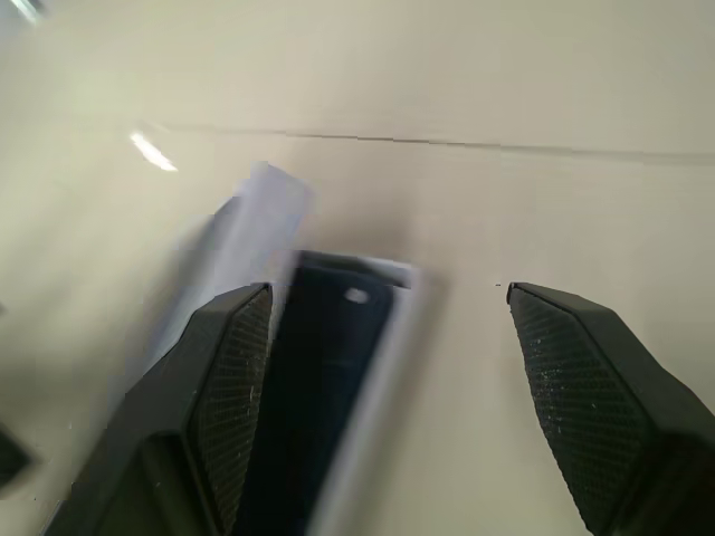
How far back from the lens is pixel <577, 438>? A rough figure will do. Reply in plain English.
The camera sees pixel <577, 438> at a depth of 7 centimeters.

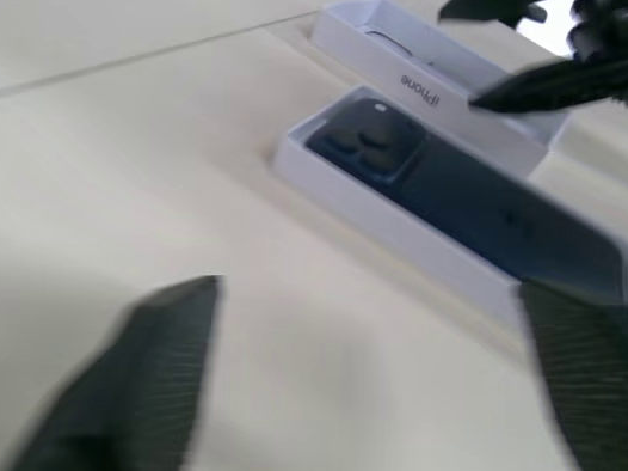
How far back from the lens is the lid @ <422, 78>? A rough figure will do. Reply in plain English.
The camera sees the lid @ <422, 78> at a depth of 30 centimeters.

